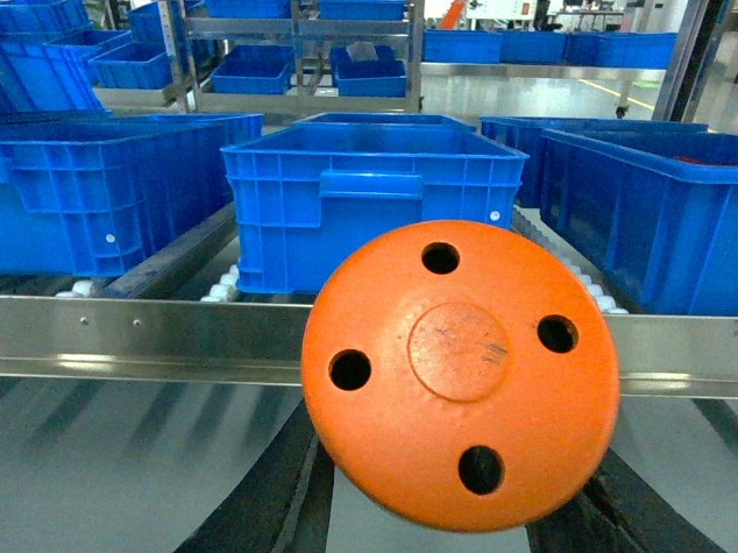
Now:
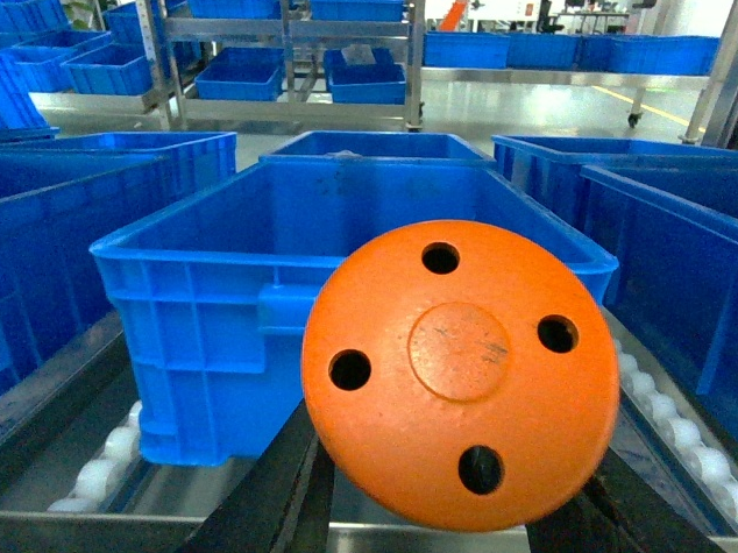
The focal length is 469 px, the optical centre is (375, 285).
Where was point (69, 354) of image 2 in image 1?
[174, 246]
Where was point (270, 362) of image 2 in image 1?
[324, 221]
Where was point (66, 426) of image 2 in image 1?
[179, 287]
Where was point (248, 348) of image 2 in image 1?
[311, 211]
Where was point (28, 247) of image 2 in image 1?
[149, 171]
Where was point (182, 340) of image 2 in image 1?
[271, 207]
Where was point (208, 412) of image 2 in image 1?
[285, 256]
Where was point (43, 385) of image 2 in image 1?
[165, 259]
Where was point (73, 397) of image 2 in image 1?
[182, 270]
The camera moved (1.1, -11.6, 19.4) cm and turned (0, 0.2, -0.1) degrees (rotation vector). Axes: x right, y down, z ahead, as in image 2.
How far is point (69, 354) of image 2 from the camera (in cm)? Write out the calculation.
In image 1: (174, 246)
Lens distortion: small
With the camera's turn undone = (174, 246) rotated by (0, -0.2, 0.1) degrees = (172, 246)
Disparity in y = 246 − 354 = -108 px
Pixels from centre = 246 − 285 = -39 px
Depth = (focal length × move down − pixels from centre × move ahead) / disparity = (469 × (-11.6) − (-39) × 19.4) / (-108) = (-5440.4 − (-756.6)) / (-108) = -4683.8 / (-108) = 43.4 cm
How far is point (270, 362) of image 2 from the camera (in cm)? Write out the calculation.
In image 1: (324, 221)
Lens distortion: small
With the camera's turn undone = (324, 221) rotated by (0, -0.2, 0.1) degrees = (322, 221)
Disparity in y = 221 − 362 = -141 px
Pixels from centre = 221 − 285 = -64 px
Depth = (focal length × move down − pixels from centre × move ahead) / disparity = (469 × (-11.6) − (-64) × 19.4) / (-141) = (-5440.4 − (-1241.6)) / (-141) = -4198.8 / (-141) = 29.8 cm
